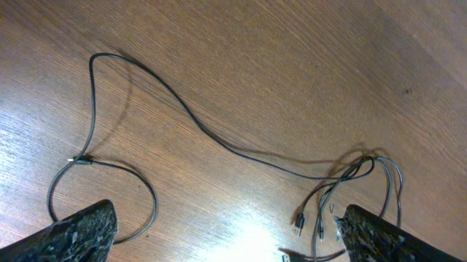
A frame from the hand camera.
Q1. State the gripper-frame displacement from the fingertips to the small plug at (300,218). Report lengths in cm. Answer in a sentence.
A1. Your fingertips get to the small plug at (300,218) if you move the hand 10.9 cm right, 22.4 cm down and 21.2 cm forward.

